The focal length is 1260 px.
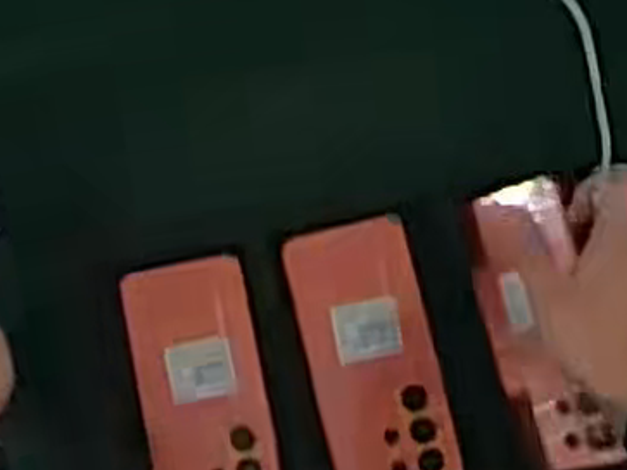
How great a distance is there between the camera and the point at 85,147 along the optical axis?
0.768 metres

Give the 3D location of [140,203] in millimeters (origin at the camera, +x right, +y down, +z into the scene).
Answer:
(-105, -19, 767)

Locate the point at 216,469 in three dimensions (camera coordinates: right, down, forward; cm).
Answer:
(-5.8, 14.0, 75.3)

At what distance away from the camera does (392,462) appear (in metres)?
0.749

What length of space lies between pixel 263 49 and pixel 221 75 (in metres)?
0.029

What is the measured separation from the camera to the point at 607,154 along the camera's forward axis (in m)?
0.651

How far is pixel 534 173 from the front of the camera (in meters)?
0.748

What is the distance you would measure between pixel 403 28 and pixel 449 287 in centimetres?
15.5

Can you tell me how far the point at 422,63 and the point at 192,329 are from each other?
210 mm

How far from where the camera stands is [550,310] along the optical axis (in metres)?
0.674

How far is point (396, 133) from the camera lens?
751 mm

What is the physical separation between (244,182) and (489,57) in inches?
6.43

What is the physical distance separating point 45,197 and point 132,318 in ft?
0.297

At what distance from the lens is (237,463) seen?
0.754 meters

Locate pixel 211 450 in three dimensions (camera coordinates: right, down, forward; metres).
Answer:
(-0.061, 0.129, 0.756)

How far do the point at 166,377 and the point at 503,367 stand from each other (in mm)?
202

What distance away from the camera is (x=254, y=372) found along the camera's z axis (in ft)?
2.497

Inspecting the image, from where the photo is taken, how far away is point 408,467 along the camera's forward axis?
74.7 cm
